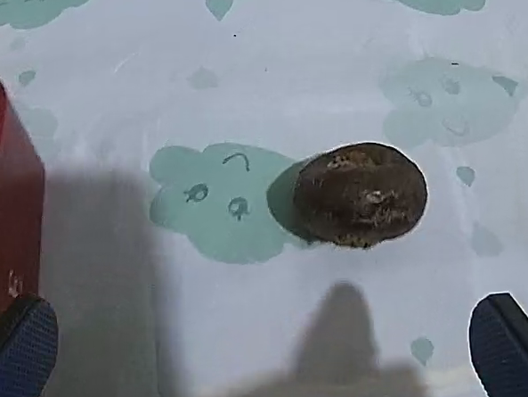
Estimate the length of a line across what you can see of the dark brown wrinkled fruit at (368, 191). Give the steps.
Physical size ≈ 4.0 cm
Edges: (296, 217), (422, 173)
Apparent size = √((422 − 296)² + (217 − 173)²) = 133 px
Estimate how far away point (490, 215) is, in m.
0.18
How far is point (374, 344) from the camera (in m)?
0.16
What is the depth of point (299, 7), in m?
0.24
